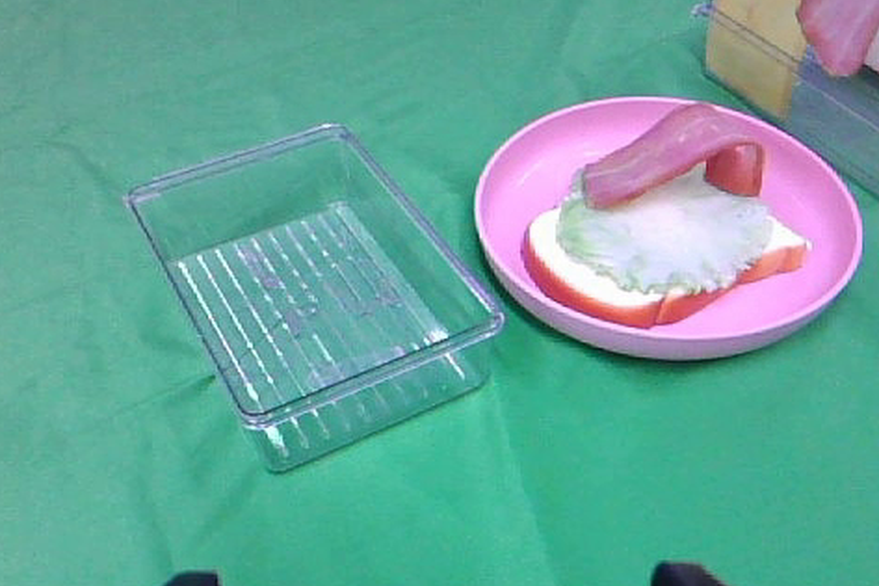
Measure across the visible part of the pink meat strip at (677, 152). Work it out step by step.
Physical size ≈ 8.9 cm
Endpoints: (597, 160), (761, 145)
Apparent size = √((761 − 597)² + (160 − 145)²) = 165 px
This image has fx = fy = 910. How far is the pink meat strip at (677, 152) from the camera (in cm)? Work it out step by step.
Depth = focal length × physical size ÷ apparent size = 910 × 8.9 ÷ 165 = 49.1 cm
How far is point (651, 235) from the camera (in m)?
0.503
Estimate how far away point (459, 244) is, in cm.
54.0
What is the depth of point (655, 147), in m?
0.514
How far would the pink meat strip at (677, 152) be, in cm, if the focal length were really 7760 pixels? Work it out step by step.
Depth = focal length × physical size ÷ apparent size = 7760 × 8.9 ÷ 165 = 418.6 cm
